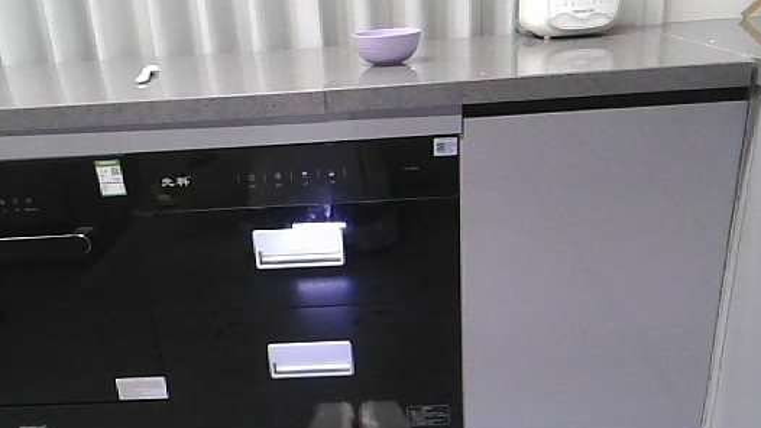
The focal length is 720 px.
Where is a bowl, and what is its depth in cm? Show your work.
Pixel: (382, 46)
Edge pixels: (355, 46), (417, 46)
Apparent size = 417 - 355 = 62 px
Actual size ≈ 11.6 cm
Distance from the camera = focal length * actual size / apparent size = 720 * 11.6 / 62 = 134.7 cm
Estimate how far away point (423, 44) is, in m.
1.66
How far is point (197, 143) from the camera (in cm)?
122.5
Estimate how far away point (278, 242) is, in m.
1.30
